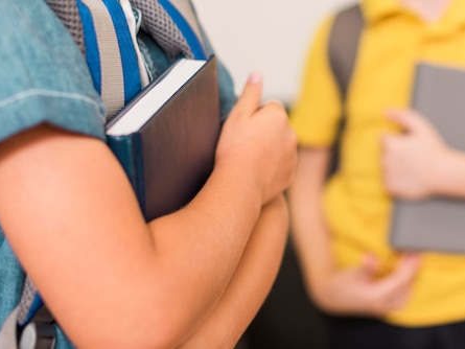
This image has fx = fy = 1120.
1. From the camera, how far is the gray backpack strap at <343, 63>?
1.54 meters
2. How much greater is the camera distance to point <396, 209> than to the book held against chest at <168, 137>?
0.56 meters
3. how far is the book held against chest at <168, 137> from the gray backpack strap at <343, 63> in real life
0.63 meters
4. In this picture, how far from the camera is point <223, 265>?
0.93 meters
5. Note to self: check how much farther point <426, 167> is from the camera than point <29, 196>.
0.61 meters
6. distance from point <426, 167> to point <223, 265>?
0.60 meters
